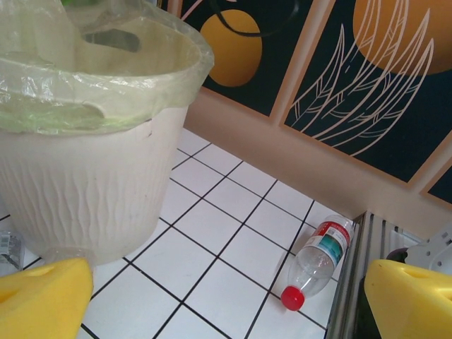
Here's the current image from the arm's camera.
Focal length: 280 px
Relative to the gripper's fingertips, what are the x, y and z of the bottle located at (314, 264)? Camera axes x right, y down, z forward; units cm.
(14.4, 11.6, 35.5)
